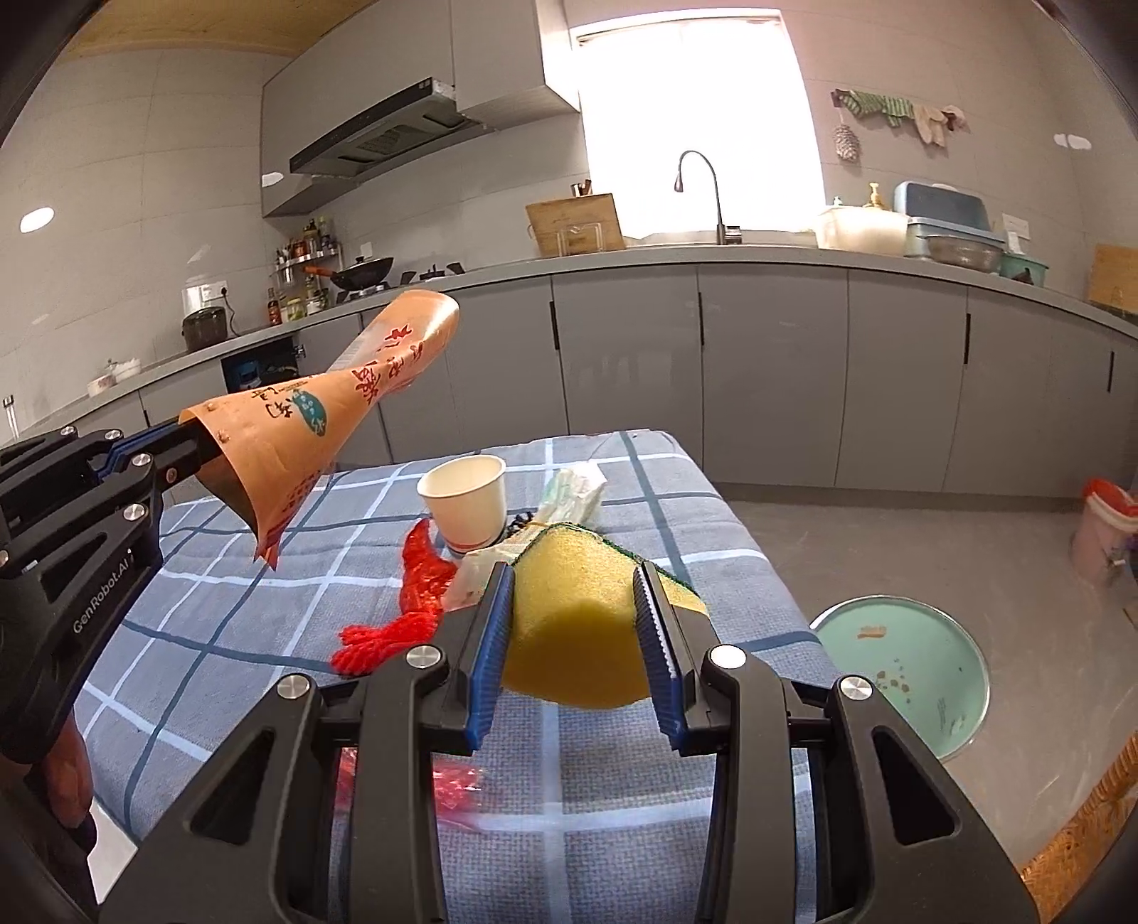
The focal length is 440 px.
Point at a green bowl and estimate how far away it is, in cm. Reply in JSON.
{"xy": [918, 656], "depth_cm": 34.9}
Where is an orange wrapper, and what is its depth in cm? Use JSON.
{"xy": [278, 438], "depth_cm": 11.4}
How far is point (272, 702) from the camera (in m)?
0.054
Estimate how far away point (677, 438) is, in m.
1.298
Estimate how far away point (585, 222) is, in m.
1.489
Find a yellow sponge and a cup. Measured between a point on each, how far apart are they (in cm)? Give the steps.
Yellow sponge: at (575, 649), depth ≈ 10.5 cm
Cup: at (476, 498), depth ≈ 32.6 cm
Gap in the image plane ≈ 7.6 cm
Depth gap = 32.6 − 10.5 = 22.1 cm
Straight-line distance = √(gap in the image plane² + depth gap²) = √(7.6² + 22.1²) = 23.4 cm
